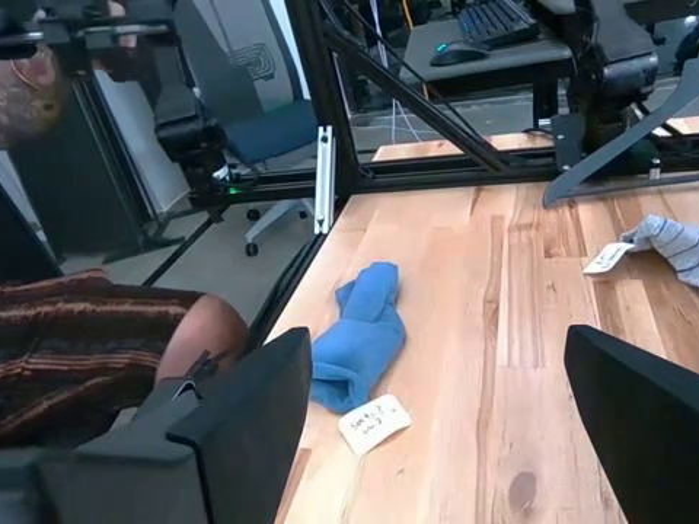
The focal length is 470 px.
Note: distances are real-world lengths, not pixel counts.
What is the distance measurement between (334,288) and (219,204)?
36.2 cm

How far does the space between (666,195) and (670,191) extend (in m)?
0.010

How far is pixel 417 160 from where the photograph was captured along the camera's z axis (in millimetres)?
709

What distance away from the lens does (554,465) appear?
29.4cm

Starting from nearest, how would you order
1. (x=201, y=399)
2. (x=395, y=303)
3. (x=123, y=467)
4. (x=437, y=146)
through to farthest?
(x=123, y=467) → (x=201, y=399) → (x=395, y=303) → (x=437, y=146)

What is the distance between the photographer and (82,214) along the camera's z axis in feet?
8.797

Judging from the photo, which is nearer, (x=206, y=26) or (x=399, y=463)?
(x=399, y=463)

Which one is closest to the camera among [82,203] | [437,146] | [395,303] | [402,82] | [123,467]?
[123,467]

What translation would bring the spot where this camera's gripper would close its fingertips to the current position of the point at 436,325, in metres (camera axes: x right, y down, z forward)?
(0.059, 0.040, 0.325)

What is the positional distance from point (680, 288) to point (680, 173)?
0.229 m

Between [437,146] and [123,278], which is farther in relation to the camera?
[123,278]

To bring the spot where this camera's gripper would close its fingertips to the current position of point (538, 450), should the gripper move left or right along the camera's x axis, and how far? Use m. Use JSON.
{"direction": "right", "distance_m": 0.105}

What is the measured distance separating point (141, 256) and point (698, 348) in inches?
106.15

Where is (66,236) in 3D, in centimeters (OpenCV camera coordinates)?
(-155.2, -14.0, 277.1)

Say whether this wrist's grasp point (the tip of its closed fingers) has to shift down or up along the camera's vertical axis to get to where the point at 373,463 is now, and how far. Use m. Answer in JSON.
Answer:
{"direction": "down", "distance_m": 0.124}

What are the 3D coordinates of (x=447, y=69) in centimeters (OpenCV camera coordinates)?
(20.4, -39.9, 95.3)

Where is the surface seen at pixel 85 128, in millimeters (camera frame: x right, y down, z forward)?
(-1267, -644, 2415)

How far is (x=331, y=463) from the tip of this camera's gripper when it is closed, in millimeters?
269

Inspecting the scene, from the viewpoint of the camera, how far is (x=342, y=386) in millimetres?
387

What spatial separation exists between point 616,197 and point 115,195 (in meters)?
2.593

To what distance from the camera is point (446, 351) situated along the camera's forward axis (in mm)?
403

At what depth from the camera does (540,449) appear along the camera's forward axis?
0.306 meters

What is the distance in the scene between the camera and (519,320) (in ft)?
1.347

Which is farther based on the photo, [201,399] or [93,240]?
[93,240]

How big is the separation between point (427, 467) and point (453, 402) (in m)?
0.058

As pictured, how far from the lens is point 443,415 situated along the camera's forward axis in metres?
0.349

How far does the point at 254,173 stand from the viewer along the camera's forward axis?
81.8 cm
